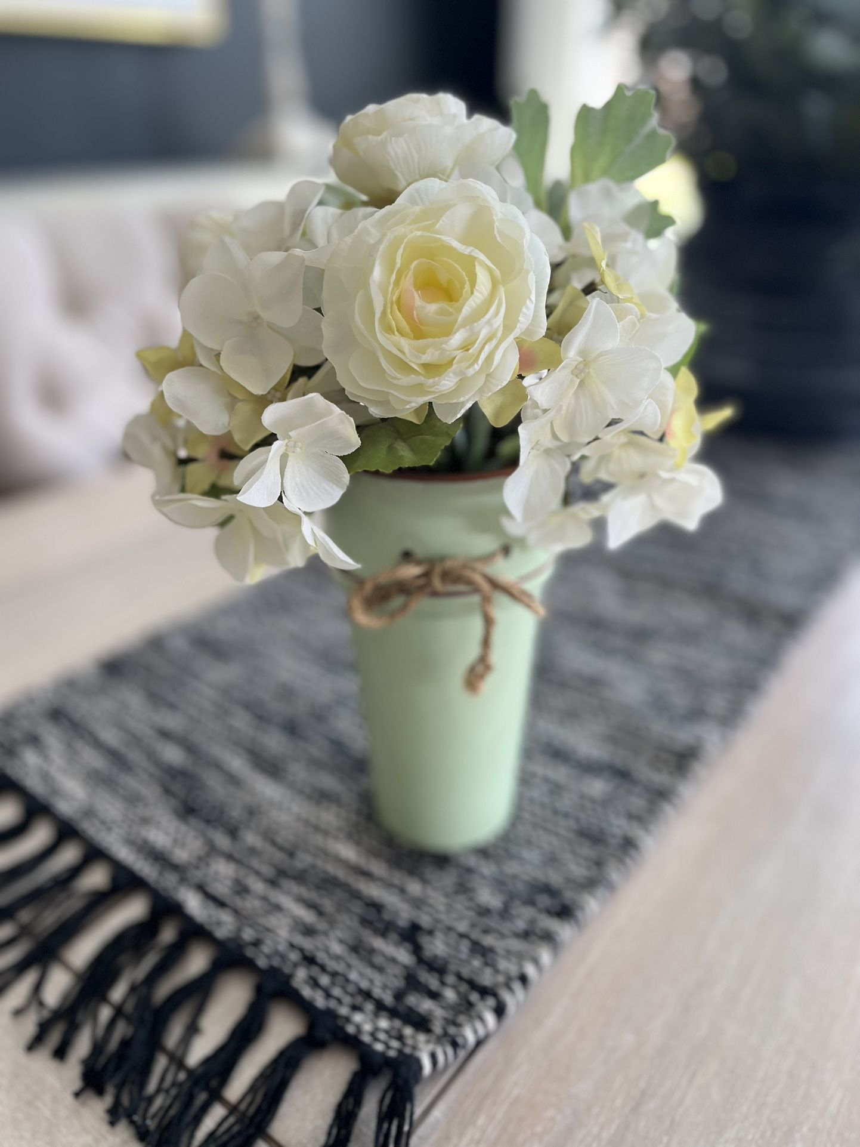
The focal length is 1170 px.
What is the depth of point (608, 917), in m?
0.53
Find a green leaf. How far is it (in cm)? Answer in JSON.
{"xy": [531, 140], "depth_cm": 46.3}
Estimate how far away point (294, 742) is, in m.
0.65
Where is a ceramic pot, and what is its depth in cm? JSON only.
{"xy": [436, 655], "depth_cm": 52.1}
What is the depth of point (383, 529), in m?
0.48
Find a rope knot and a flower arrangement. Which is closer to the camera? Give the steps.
Rope knot: pixel (439, 585), depth ≈ 48.5 cm
Flower arrangement: pixel (437, 335), depth ≈ 39.9 cm
Compare the depths: 39.9 < 48.5
Closer: flower arrangement
